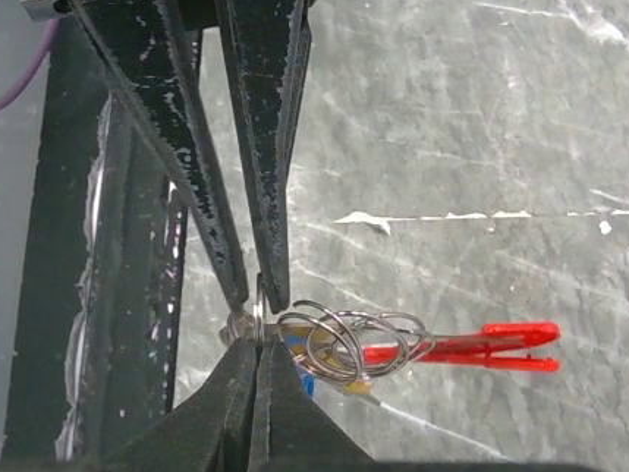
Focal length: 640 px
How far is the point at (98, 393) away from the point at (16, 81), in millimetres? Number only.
247
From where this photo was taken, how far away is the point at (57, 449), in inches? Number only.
15.6
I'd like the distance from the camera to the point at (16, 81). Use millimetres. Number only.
477
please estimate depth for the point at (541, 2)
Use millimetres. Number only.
410
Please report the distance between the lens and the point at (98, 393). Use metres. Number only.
0.403
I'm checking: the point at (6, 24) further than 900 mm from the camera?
No
